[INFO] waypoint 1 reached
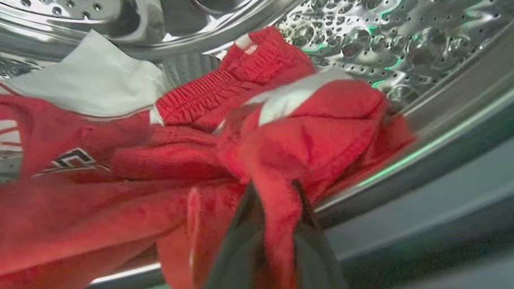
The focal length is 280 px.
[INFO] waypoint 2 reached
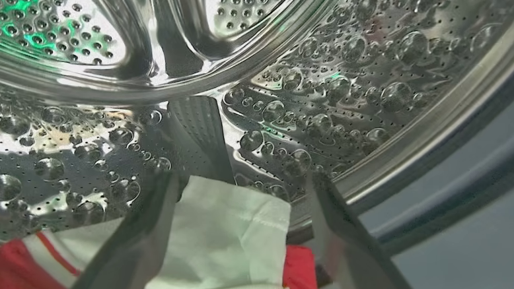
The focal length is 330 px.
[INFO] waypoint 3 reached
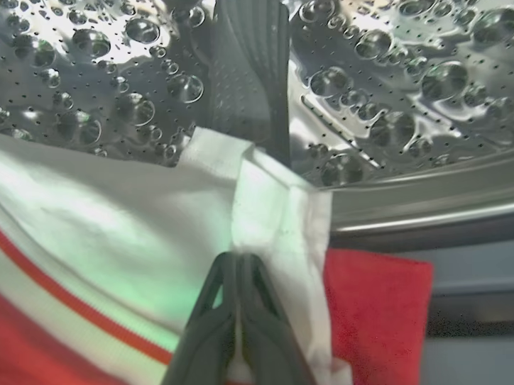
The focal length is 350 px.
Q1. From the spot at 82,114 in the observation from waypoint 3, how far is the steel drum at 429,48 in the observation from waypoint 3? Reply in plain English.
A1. Roughly 23.6 centimeters.

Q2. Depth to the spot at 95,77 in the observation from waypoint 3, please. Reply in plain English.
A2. Depth: 24.1 centimeters.

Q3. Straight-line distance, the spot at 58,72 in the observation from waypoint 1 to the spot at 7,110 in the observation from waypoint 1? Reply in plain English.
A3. I get 6.8 centimeters.

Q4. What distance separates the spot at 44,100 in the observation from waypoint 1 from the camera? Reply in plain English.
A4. I'd estimate 24.9 centimeters.

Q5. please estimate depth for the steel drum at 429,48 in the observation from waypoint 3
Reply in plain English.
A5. Somewhere near 23.5 centimeters.

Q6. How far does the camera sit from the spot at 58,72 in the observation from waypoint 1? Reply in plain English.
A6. Roughly 27.9 centimeters from the viewpoint.

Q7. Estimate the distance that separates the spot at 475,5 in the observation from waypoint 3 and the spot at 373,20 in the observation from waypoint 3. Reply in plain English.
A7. Looks like 6.5 centimeters.

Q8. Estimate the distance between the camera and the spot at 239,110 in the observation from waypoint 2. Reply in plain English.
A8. Around 37.6 centimeters.

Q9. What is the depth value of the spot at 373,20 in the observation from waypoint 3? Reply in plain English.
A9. Estimated at 26.1 centimeters.

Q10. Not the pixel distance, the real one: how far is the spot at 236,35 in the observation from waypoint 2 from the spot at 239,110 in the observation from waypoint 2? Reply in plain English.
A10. About 9.2 centimeters.

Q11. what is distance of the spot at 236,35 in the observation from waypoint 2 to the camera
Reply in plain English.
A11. I'd estimate 38.0 centimeters.

